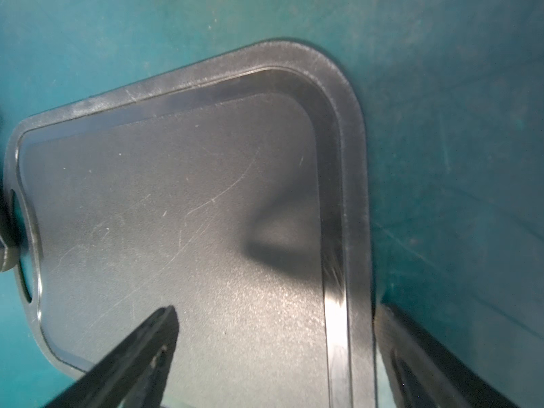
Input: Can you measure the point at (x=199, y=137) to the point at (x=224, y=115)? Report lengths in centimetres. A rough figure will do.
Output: I'd say 2 centimetres.
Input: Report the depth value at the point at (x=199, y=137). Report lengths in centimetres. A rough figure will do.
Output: Depth: 12 centimetres.
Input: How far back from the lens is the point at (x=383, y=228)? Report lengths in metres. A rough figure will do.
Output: It's about 0.10 metres away.
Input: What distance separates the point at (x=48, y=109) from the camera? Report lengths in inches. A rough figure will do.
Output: The depth is 7 inches.
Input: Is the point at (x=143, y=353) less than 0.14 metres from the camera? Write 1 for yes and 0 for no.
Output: 1
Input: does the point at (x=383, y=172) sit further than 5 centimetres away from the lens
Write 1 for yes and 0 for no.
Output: 1
